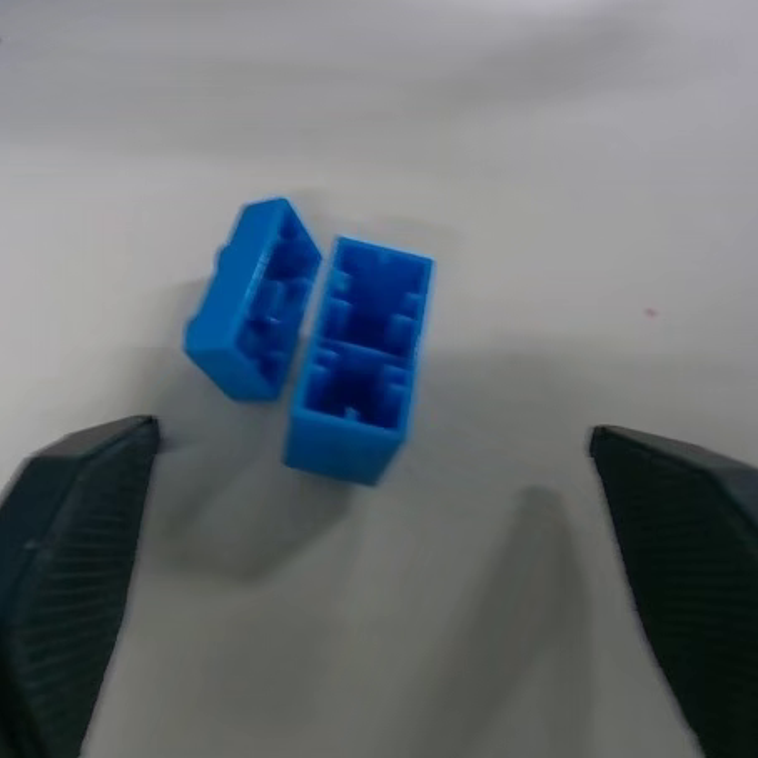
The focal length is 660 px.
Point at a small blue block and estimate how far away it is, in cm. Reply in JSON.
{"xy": [242, 326], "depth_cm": 10.1}
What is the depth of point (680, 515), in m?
0.077
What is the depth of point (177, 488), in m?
0.105
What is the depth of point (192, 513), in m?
0.103
